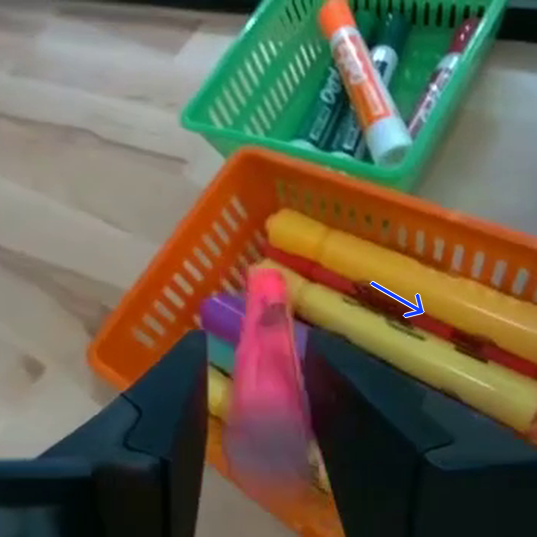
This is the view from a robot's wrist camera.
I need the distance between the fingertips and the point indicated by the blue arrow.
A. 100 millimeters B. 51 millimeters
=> A.
